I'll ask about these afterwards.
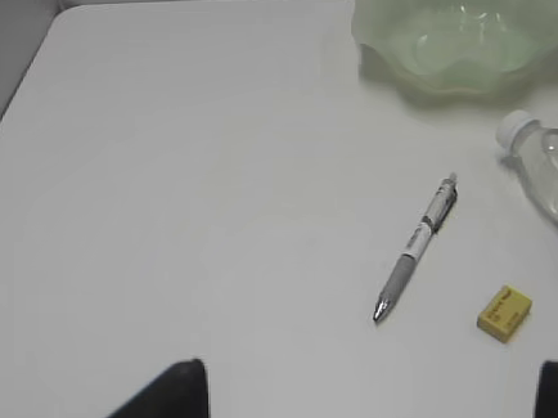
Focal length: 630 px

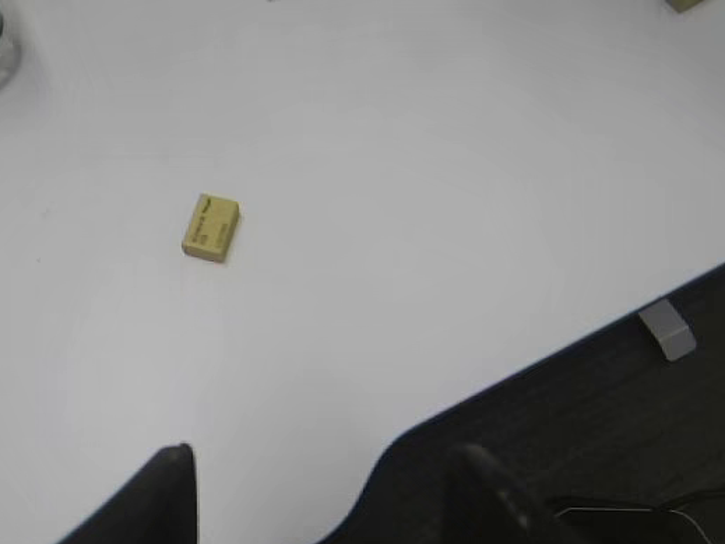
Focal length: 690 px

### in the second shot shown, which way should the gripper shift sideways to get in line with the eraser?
left

